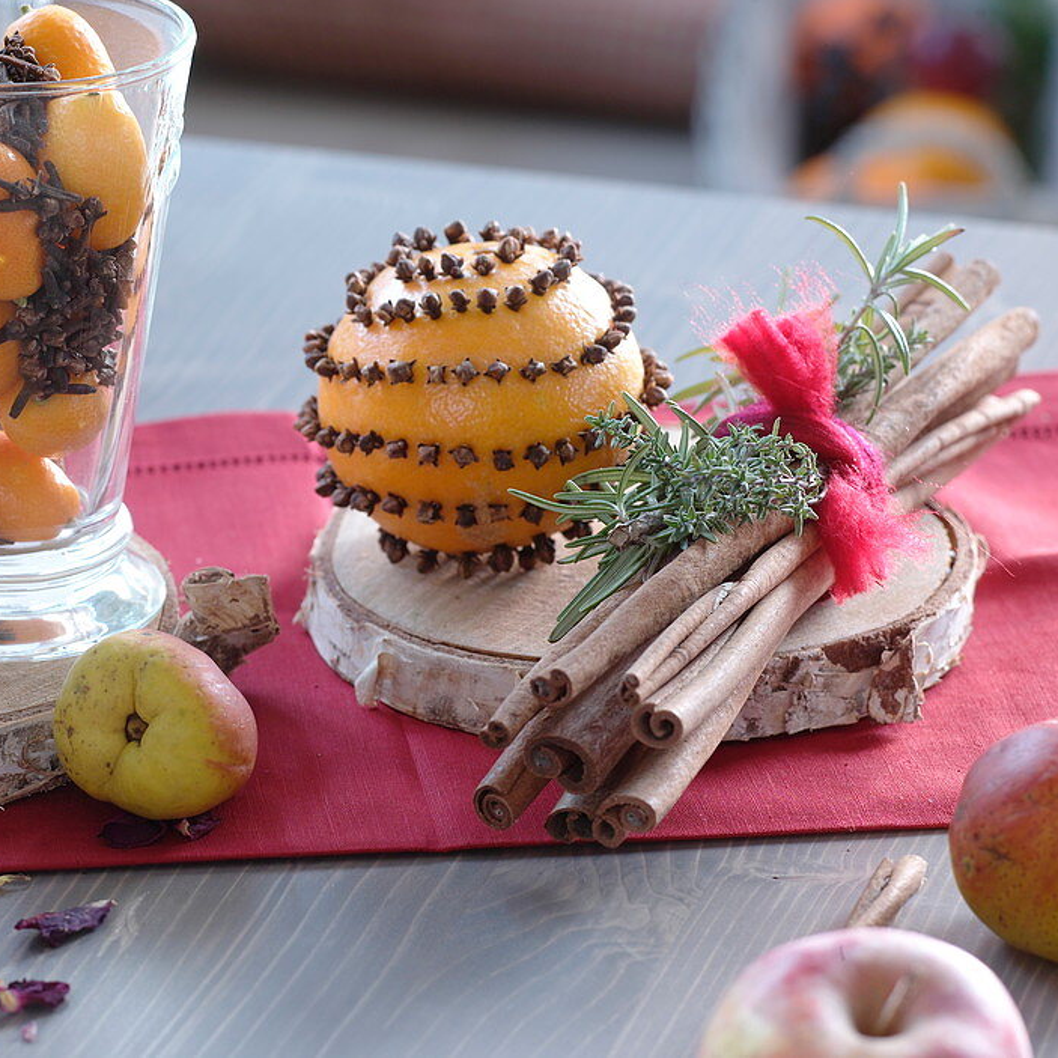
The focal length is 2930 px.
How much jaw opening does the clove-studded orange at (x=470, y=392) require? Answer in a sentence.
It's about 7.5 cm across.
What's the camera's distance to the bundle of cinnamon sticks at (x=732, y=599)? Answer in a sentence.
The camera is 60.5 cm from the bundle of cinnamon sticks at (x=732, y=599).
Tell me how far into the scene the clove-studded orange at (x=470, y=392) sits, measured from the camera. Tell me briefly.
63.1 cm, roughly.
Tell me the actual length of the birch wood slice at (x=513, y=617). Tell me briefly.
About 14.5 cm, I think.
